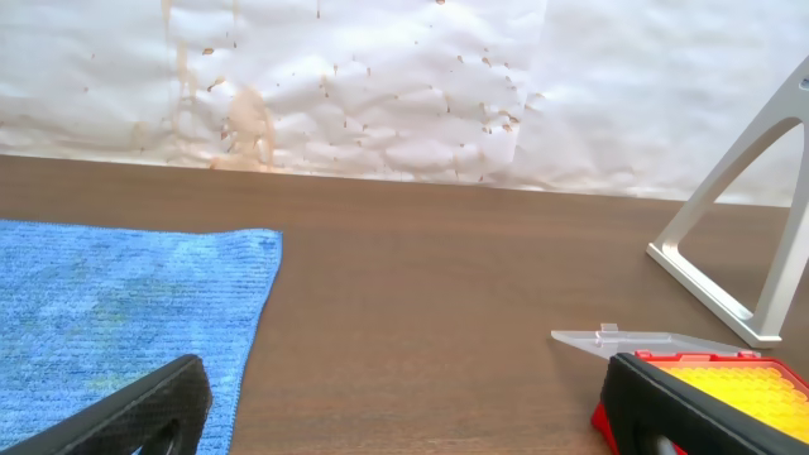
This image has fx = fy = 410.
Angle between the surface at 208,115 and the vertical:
2°
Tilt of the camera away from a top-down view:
61°
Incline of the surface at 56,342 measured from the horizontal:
1°
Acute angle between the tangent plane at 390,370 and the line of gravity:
90°
